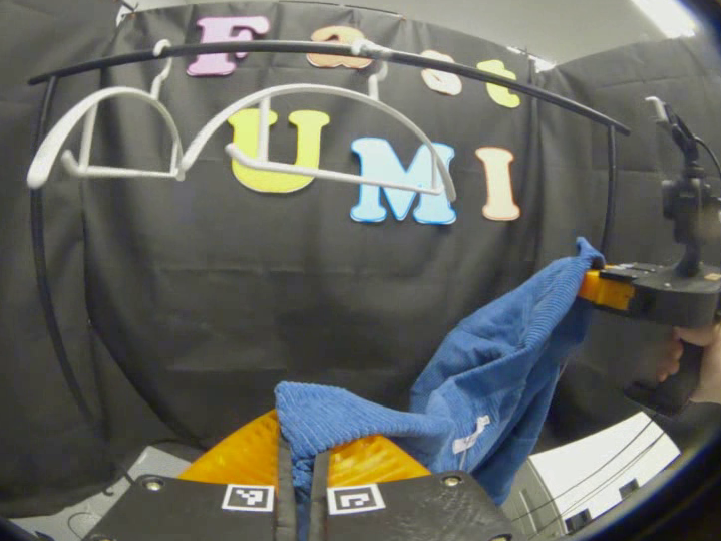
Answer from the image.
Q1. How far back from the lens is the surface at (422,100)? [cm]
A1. About 100.4 cm from the camera.

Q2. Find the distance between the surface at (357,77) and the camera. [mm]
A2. The depth is 946 mm.

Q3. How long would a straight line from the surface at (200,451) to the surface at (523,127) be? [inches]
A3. It's about 79.6 in.

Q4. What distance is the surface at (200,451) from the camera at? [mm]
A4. Depth: 1000 mm.

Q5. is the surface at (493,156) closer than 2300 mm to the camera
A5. Yes

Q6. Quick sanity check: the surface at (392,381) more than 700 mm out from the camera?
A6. Yes

